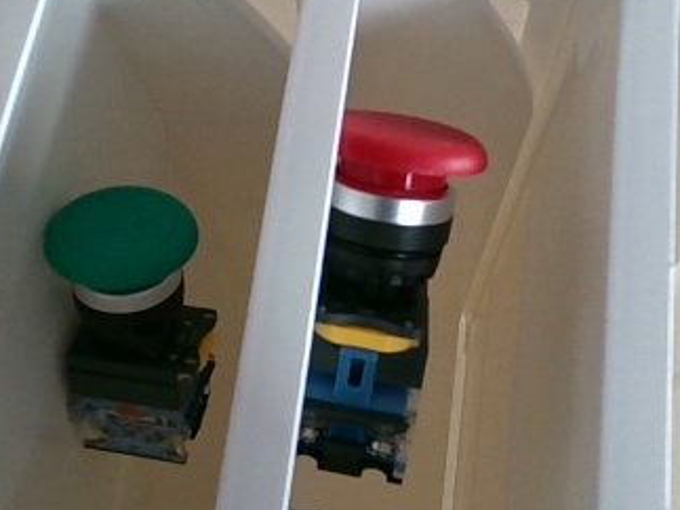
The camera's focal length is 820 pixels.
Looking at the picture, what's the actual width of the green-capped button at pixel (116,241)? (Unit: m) 0.037
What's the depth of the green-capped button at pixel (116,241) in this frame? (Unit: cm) 20.1
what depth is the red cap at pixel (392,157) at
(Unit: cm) 16.2
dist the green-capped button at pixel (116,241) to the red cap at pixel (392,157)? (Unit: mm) 77
